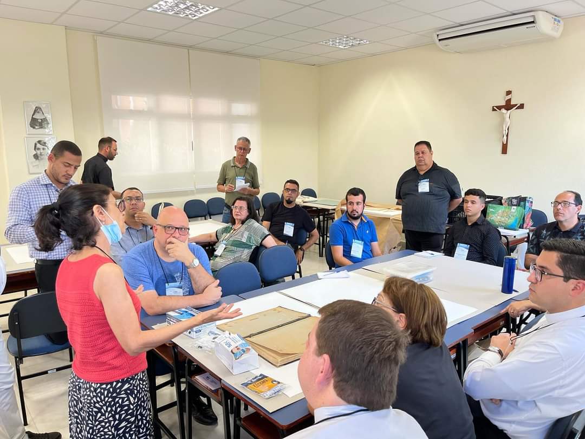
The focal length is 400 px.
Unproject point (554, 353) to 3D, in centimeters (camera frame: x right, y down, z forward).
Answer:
(93, 47, 141)

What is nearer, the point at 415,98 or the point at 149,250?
the point at 149,250

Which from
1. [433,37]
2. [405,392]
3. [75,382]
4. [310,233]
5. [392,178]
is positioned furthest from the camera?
[392,178]

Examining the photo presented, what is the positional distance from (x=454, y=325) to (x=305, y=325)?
778mm

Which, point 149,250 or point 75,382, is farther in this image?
point 149,250

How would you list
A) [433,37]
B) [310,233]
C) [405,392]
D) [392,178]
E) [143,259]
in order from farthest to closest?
1. [392,178]
2. [433,37]
3. [310,233]
4. [143,259]
5. [405,392]

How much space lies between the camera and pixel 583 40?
4855 millimetres

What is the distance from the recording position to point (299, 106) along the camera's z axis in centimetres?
813

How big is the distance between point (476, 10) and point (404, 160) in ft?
8.73

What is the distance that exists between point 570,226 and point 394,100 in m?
4.28

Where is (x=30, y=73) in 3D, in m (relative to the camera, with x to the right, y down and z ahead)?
(-3.32, -1.85, 5.05)

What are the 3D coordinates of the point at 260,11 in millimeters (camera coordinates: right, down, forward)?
(-373, -2453, 4703)

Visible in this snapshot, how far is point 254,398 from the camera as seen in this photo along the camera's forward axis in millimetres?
1422

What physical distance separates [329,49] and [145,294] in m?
5.84

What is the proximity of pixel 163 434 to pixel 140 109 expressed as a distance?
5.04 meters

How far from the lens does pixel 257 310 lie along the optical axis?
86.8 inches

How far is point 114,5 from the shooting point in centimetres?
445

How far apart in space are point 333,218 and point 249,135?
2.18m

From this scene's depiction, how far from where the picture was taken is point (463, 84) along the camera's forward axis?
605 centimetres

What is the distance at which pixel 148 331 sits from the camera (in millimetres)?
1356

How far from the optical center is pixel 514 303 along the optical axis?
7.44 ft

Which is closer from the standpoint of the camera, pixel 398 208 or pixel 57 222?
pixel 57 222

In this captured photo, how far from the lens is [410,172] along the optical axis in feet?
14.6
